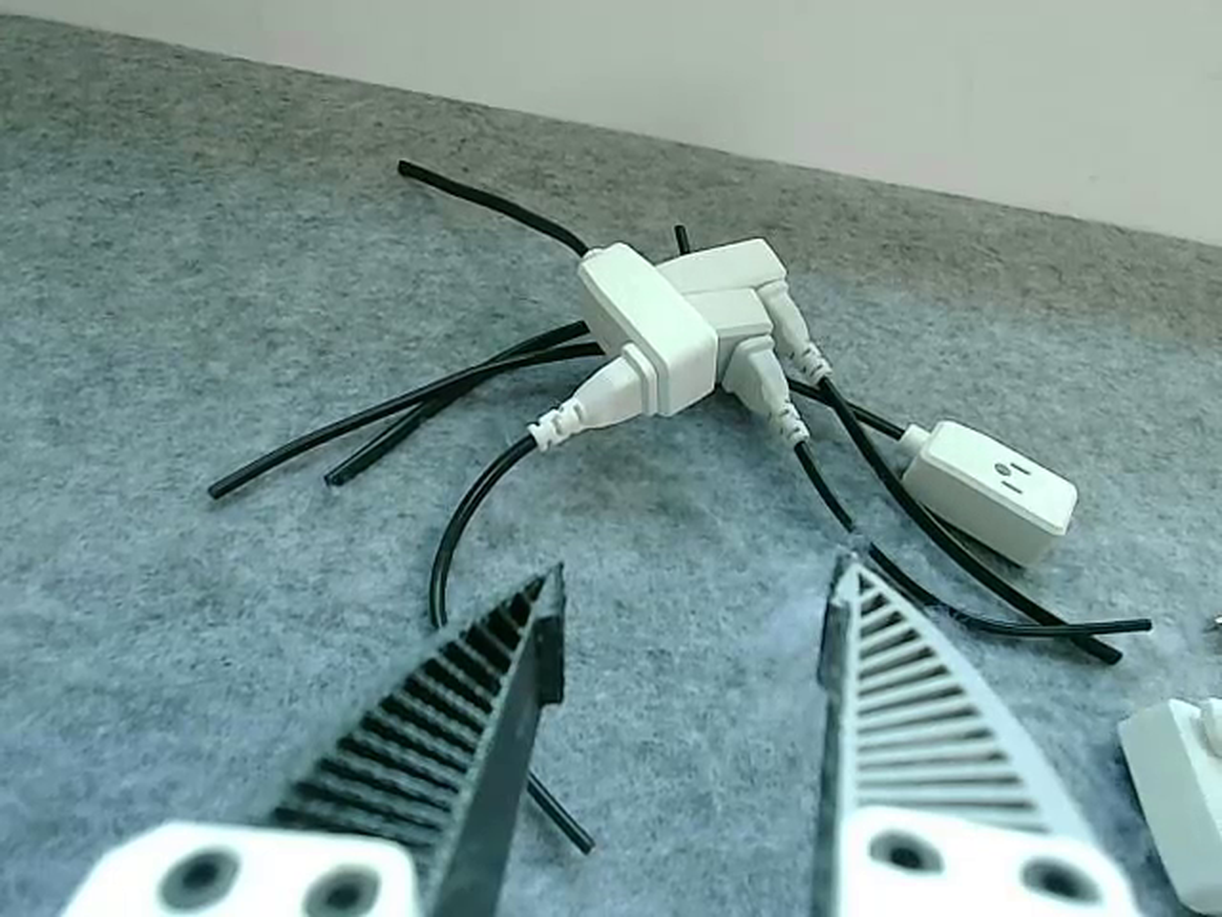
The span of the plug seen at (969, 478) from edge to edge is thirty-one millimetres.
